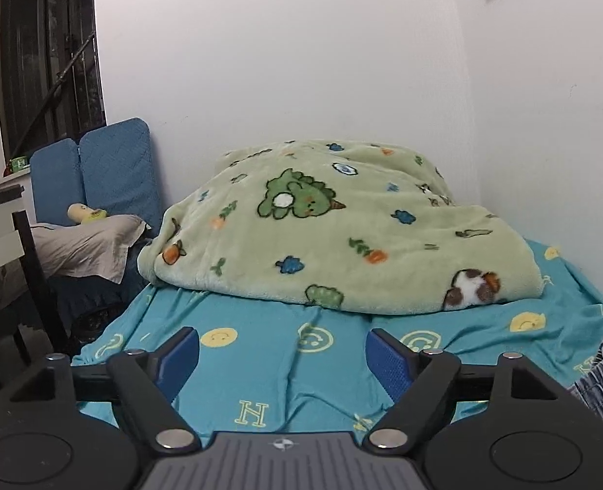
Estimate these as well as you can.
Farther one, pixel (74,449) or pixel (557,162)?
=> pixel (557,162)
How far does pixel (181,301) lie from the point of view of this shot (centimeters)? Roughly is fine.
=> 77 cm
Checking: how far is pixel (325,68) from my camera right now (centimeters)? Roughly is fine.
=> 121 cm
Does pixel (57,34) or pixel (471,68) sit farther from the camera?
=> pixel (57,34)
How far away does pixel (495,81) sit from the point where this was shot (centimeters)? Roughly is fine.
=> 95 cm
